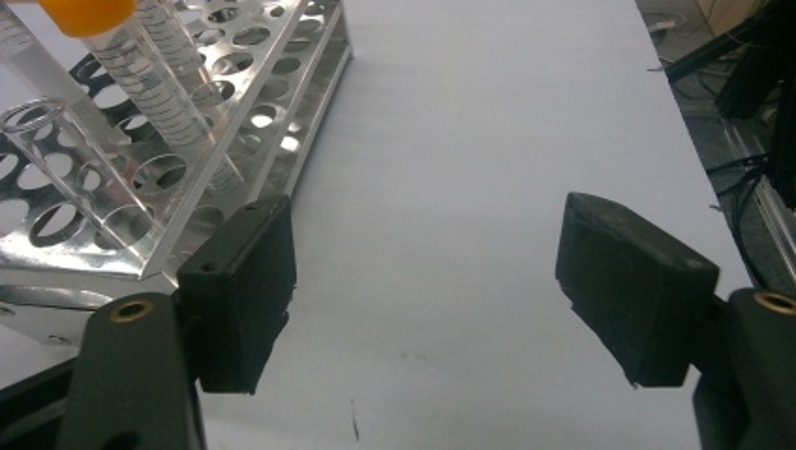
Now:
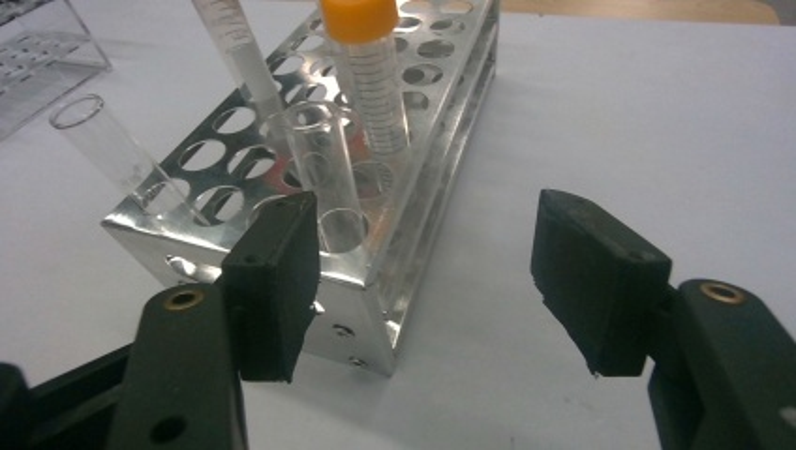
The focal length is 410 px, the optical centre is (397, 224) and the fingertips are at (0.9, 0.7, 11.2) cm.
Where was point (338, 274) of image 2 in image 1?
[116, 269]
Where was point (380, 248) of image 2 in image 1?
[164, 237]
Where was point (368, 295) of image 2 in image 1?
[154, 284]
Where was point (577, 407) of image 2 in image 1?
[412, 360]
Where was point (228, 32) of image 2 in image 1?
[4, 39]
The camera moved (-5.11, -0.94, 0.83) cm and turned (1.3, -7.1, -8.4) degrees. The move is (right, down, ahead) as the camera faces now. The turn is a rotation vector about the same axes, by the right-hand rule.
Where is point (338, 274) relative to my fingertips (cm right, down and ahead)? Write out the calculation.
Same point in image 1: (116, 269)
Lens distortion: small
With the camera's turn undone = (116, 269) rotated by (-1.3, 7.1, 8.4) degrees = (181, 240)
Parallax in x = 181 − 338 = -157 px
Pixels from centre = 181 − 397 = -216 px
Depth = (focal length × move right − pixels from centre × move ahead) ÷ parallax = (410 × (-5.11) − (-216) × 0.83) ÷ (-157) = (-2095.1 − (-179.28)) ÷ (-157) = -1915.82 ÷ (-157) = 12.2 cm
Right of the camera = (x − centre x) × depth ÷ focal length = (338 − 397) × 12.2 ÷ 410 = -1.8 cm
Down from the camera = (y − centre y) × depth ÷ focal length = (274 − 224) × 12.2 ÷ 410 = 1.5 cm
From the fingertips = (right, down, depth) − fingertips = (-1.8, 1.5, 12.2) − (0.9, 0.7, 11.2) = (-2.7, 0.8, 1.0) cm
If I closed now, would that point be between the fingertips? maybe
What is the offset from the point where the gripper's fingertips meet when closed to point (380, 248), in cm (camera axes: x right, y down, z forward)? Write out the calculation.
Same point in image 1: (164, 237)
Lens distortion: small
With the camera's turn undone = (164, 237) rotated by (-1.3, 7.1, 8.4) degrees = (227, 217)
Parallax in x = 227 − 380 = -153 px
Pixels from centre = 227 − 397 = -170 px
Depth = (focal length × move right − pixels from centre × move ahead) ÷ parallax = (410 × (-5.11) − (-170) × 0.83) ÷ (-153) = (-2095.1 − (-141.1)) ÷ (-153) = -1954 ÷ (-153) = 12.8 cm
Right of the camera = (x − centre x) × depth ÷ focal length = (380 − 397) × 12.8 ÷ 410 = -0.5 cm
Down from the camera = (y − centre y) × depth ÷ focal length = (248 − 224) × 12.8 ÷ 410 = 0.7 cm
From the fingertips = (right, down, depth) − fingertips = (-0.5, 0.7, 12.8) − (0.9, 0.7, 11.2) = (-1.4, 0.0, 1.6) cm
If I closed now, would that point be between the fingertips? maybe
